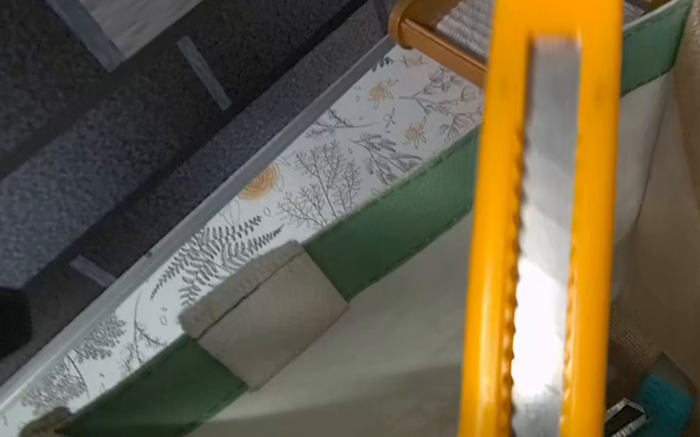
Which is the far one, the point at (545, 214) or the point at (426, 38)?
point at (426, 38)
Please tell me whether the point at (245, 197) or the point at (557, 370) is farther from the camera.
point at (245, 197)
Find the distance between the point at (432, 3) and the camera. In millimeters, please. Digits only.
529
Could you estimate how far the point at (55, 286) is from the camera (millimeters)? Digits only.
517
What's the straight distance from the point at (432, 3) over to the point at (65, 223) (millimeters)? Digits only.
351
Estimate the distance that separates the point at (245, 197) and the point at (545, 214). In millimeters, please. Digits only.
431
